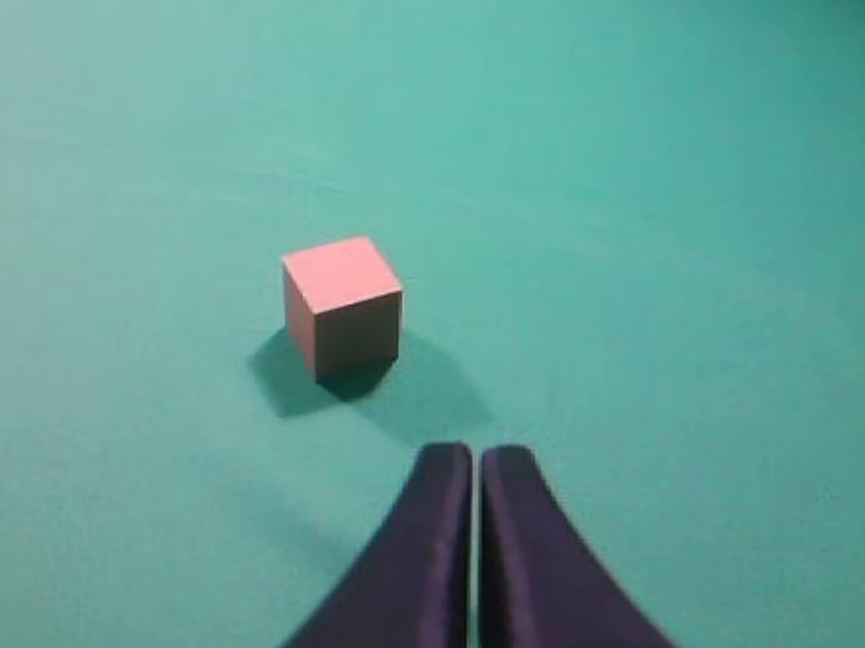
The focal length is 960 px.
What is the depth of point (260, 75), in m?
0.467
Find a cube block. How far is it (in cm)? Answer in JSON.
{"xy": [344, 291], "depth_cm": 30.0}
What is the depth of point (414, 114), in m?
0.452
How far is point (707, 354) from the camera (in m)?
0.341
